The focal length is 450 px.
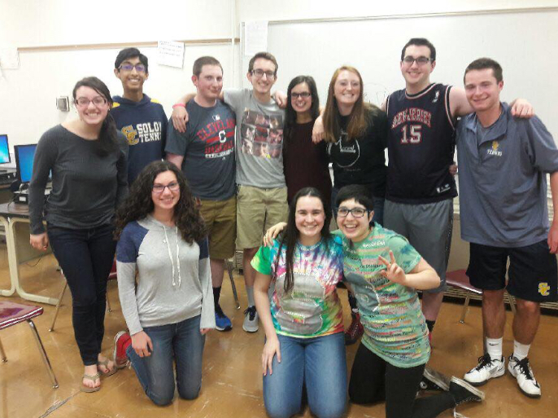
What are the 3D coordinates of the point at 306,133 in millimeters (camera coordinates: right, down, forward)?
(154, -429, 2559)

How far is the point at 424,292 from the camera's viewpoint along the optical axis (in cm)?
253

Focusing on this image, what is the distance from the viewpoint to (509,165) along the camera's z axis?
2067 mm

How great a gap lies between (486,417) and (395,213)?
3.34 feet

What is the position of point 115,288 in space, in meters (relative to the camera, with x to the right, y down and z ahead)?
(-1.32, 0.65, 3.68)

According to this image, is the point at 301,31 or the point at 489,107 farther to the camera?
the point at 301,31

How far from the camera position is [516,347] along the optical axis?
90.1 inches

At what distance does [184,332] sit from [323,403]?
72 cm

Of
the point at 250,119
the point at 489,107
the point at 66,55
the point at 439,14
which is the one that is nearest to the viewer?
the point at 489,107

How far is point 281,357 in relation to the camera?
2.02 metres

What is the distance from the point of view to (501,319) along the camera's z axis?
2304 millimetres

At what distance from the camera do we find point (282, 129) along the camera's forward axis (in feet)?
8.66

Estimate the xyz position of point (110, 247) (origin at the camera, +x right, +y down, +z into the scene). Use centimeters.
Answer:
(-84, 19, 226)

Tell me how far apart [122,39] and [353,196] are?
3439 mm

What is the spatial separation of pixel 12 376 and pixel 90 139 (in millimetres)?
1319

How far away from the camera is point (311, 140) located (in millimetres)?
2537

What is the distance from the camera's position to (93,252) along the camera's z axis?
2.23 metres

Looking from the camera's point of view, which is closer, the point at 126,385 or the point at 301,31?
the point at 126,385

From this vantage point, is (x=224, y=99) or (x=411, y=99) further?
(x=224, y=99)

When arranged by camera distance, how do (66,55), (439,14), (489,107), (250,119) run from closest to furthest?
(489,107) < (250,119) < (439,14) < (66,55)

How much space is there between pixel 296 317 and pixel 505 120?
131cm

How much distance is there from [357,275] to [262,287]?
454mm

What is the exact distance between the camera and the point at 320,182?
2.62m
